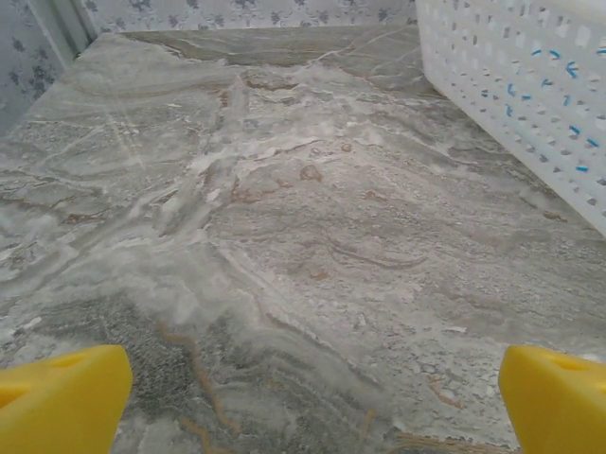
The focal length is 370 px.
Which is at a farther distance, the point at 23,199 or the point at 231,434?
the point at 23,199

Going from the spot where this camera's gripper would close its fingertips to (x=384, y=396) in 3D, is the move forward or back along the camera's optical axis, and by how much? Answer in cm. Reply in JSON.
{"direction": "forward", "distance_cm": 5.3}

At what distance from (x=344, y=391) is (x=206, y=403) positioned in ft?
0.18

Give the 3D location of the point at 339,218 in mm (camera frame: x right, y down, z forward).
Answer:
(18, -5, 207)

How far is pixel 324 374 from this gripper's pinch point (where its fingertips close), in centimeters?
6.6

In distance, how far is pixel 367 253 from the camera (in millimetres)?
192

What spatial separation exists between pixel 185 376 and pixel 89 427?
0.08 m

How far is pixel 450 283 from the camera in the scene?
0.18 m

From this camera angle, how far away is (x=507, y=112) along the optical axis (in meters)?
0.20

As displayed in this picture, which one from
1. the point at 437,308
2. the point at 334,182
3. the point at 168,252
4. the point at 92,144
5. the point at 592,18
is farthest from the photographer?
the point at 92,144

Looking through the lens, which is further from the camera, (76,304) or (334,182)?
(334,182)

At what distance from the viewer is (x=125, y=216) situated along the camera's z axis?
0.22 m

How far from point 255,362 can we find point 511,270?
0.424ft

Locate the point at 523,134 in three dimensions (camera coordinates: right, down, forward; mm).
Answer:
(119, -51, 203)

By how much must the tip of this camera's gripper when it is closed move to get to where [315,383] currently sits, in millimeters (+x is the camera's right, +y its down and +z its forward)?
(2, 29, 58)

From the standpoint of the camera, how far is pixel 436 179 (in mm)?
223

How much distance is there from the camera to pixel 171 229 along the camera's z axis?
20.9 centimetres

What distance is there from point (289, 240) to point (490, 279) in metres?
0.10

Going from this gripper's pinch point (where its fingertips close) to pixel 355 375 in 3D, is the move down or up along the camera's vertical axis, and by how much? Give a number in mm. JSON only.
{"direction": "down", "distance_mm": 26}

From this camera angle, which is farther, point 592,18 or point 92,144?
point 92,144

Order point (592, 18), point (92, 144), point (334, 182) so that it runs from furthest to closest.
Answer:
point (92, 144) → point (334, 182) → point (592, 18)

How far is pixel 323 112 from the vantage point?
276 mm

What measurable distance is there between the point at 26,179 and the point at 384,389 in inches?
10.12

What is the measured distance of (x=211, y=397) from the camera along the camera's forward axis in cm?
14.9

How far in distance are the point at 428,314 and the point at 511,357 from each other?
79mm

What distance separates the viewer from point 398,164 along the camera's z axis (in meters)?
0.23

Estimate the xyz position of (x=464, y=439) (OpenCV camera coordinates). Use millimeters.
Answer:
(58, 78, 135)
